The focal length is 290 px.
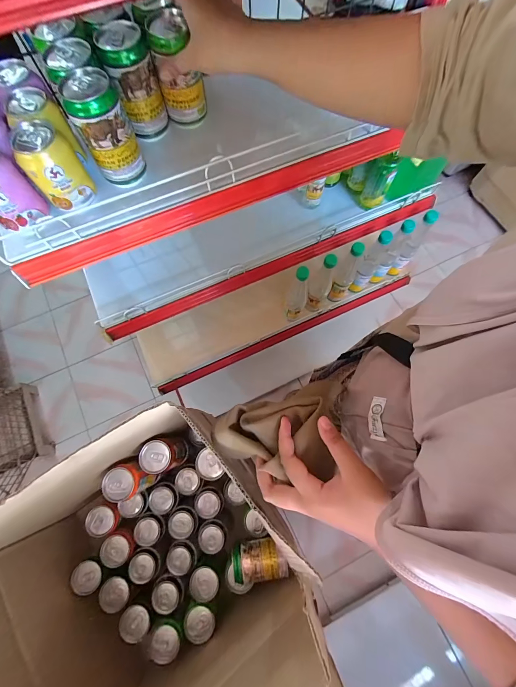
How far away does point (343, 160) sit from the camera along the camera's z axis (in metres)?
0.474

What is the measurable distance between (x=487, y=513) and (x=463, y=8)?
15.87 inches

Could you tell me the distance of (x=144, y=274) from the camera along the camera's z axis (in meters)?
0.647

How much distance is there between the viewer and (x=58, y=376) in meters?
1.240

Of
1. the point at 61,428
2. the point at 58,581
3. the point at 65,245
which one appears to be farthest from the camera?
the point at 61,428

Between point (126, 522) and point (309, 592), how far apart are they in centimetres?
43.9

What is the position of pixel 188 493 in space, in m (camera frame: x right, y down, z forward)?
(-0.153, 0.331, 0.641)

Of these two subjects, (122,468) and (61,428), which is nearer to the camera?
(122,468)

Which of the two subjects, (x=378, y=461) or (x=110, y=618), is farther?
(x=110, y=618)

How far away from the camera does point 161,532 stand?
0.616m

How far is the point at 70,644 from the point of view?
1.650ft

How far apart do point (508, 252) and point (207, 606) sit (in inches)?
29.59

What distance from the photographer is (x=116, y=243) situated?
431mm

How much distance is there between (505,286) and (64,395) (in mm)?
1466

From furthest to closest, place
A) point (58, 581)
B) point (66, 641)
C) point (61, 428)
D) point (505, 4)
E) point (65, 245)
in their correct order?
point (61, 428)
point (58, 581)
point (66, 641)
point (65, 245)
point (505, 4)

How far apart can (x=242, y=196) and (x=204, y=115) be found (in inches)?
5.94

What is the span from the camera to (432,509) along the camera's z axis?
0.651 ft

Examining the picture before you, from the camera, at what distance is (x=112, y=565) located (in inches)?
23.13

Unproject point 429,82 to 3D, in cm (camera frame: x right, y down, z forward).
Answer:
(16.1, -24.4, 27.2)

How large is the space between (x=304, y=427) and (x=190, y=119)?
19.35 inches

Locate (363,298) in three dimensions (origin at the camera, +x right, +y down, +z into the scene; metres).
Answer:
(0.339, -0.144, 0.933)

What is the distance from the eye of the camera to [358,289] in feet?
2.902

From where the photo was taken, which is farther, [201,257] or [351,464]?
[201,257]
